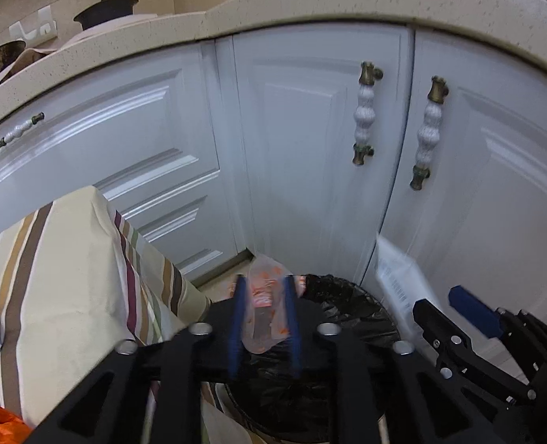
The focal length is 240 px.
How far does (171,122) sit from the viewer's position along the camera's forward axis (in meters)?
0.442

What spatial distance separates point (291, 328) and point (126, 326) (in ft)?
0.441

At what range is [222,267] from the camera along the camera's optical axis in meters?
0.783

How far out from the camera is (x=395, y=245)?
303 millimetres

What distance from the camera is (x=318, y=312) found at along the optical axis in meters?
0.092

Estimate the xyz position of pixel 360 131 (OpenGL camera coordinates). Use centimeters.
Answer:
(9.2, 9.5, -23.3)

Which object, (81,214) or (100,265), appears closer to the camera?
(100,265)

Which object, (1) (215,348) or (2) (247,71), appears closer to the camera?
(1) (215,348)

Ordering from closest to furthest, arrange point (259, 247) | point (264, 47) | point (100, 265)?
point (100, 265) → point (264, 47) → point (259, 247)

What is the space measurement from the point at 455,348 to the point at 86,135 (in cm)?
54.9

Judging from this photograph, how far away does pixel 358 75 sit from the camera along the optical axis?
0.736 feet

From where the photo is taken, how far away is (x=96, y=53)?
0.251 metres

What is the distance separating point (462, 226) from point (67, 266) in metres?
0.383

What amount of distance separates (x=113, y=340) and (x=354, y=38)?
0.346 meters

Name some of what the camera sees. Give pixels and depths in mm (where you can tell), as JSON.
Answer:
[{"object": "white wrapper", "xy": [399, 275]}, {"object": "black bag", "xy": [343, 303], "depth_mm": 399}, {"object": "table", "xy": [67, 263], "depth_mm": 149}]

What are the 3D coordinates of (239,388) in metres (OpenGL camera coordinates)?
(-0.047, -0.244, -0.293)

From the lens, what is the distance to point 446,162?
0.644ft

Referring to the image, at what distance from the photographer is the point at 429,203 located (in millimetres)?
235
